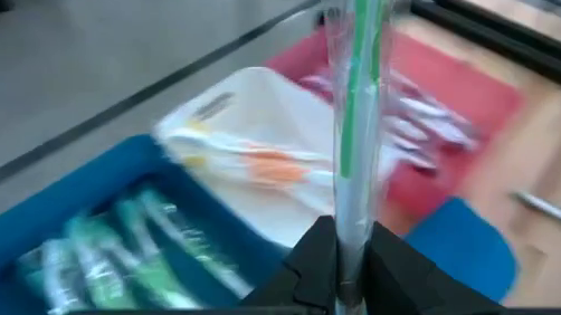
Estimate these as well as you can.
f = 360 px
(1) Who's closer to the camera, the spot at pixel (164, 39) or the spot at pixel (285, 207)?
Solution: The spot at pixel (285, 207)
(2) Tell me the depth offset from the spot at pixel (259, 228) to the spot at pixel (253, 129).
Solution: 83mm
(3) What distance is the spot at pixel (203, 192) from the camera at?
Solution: 326mm
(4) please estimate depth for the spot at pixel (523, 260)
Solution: 334mm
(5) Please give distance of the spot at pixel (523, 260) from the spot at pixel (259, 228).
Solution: 265mm
